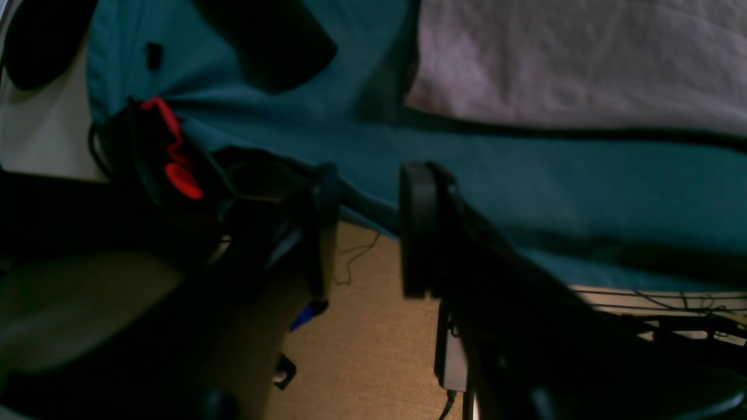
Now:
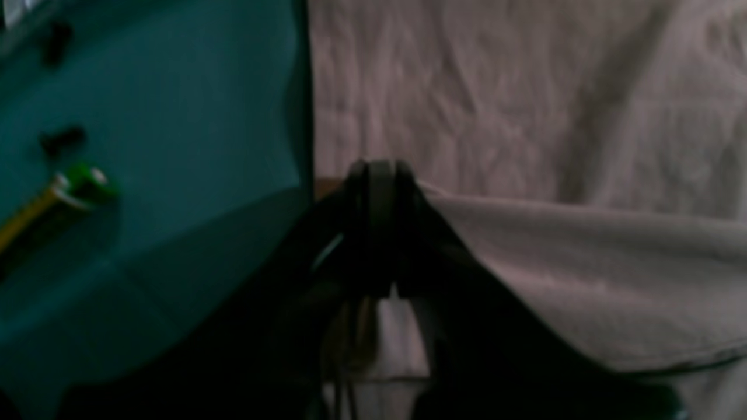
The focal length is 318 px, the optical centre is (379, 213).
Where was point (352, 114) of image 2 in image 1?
out of view
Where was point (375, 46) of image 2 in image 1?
out of view
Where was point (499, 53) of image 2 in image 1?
out of view
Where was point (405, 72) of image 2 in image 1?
out of view
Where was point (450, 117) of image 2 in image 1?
out of view
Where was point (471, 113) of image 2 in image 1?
out of view
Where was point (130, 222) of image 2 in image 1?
out of view
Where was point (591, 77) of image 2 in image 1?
out of view
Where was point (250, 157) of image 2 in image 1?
out of view
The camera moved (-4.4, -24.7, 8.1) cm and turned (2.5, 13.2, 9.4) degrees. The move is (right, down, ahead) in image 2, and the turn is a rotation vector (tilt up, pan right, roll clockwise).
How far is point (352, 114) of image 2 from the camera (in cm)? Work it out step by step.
In image 1: out of view, so can't triangulate
Estimated depth: about 13.2 cm
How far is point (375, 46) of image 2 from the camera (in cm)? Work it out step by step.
In image 1: out of view, so can't triangulate
Estimated depth: about 13.7 cm
